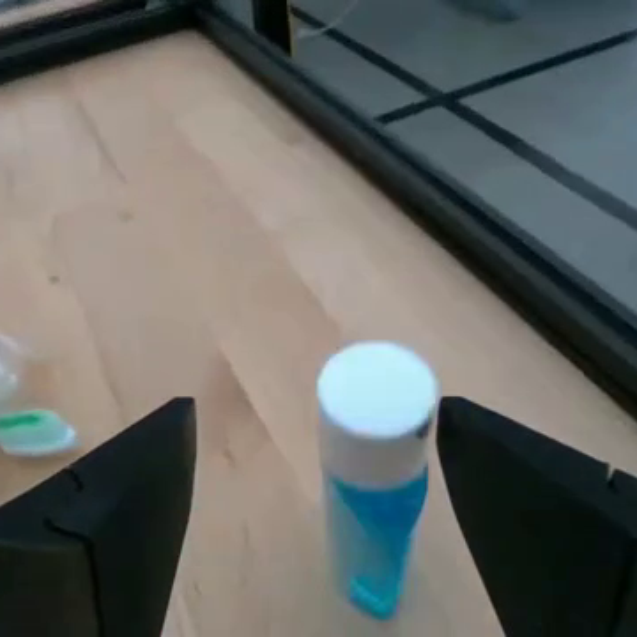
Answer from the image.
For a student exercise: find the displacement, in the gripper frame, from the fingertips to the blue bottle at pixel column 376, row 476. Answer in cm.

right by 1.2 cm; down by 1.1 cm; back by 0.2 cm

